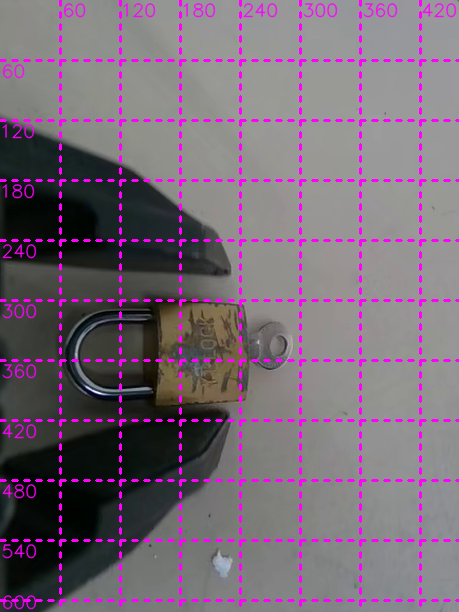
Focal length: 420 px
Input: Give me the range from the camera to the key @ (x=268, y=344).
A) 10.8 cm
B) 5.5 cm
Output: A
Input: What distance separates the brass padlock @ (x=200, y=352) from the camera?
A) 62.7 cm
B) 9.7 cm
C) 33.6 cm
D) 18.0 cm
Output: B
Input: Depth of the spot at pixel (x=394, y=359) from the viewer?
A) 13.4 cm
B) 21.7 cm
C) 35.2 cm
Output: A
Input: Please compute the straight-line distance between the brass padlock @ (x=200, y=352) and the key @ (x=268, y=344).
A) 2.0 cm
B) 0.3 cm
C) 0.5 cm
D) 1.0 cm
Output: A
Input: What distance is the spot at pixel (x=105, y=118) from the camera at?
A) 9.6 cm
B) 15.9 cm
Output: A
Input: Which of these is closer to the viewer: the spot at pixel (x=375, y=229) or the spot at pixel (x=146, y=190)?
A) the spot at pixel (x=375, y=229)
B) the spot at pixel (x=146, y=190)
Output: B
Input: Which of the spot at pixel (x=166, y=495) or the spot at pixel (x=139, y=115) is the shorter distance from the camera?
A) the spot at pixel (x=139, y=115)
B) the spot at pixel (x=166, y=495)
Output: B
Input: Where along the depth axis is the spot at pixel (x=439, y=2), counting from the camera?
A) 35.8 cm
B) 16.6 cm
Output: B
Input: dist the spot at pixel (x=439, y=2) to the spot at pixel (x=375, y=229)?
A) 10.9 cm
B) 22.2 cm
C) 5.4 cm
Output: A
